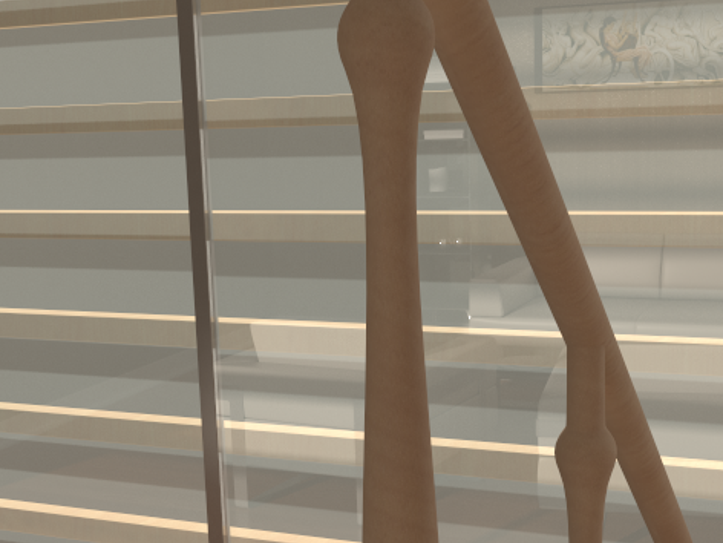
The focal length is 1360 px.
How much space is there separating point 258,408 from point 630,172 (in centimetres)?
120

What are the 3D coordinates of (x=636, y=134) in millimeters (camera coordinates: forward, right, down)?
(3218, 633, -314)

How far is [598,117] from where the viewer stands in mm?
3247

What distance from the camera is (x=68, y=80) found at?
3848mm

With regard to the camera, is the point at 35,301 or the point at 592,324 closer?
the point at 592,324

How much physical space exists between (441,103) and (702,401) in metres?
0.95

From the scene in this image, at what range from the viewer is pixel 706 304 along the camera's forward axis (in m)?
3.21

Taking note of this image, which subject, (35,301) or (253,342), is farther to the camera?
(35,301)

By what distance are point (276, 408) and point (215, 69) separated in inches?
36.4

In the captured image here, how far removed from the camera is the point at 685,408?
10.7 feet

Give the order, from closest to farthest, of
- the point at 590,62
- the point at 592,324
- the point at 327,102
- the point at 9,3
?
1. the point at 592,324
2. the point at 590,62
3. the point at 327,102
4. the point at 9,3

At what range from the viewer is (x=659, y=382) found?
328 cm

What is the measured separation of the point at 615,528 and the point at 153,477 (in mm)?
1358

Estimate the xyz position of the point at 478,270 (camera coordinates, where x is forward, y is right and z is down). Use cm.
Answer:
(342, 29, 0)

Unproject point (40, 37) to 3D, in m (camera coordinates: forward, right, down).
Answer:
(3.86, -0.91, -0.66)

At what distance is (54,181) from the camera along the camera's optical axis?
392 centimetres

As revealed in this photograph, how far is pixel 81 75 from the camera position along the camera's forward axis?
12.6 feet

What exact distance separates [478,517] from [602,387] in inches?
95.9

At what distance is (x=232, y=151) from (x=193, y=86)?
8.0 inches

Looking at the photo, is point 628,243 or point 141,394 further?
point 141,394

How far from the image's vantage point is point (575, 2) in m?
3.23

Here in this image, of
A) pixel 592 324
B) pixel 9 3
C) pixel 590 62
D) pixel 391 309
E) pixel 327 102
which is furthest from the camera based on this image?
pixel 9 3

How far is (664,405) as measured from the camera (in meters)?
3.28
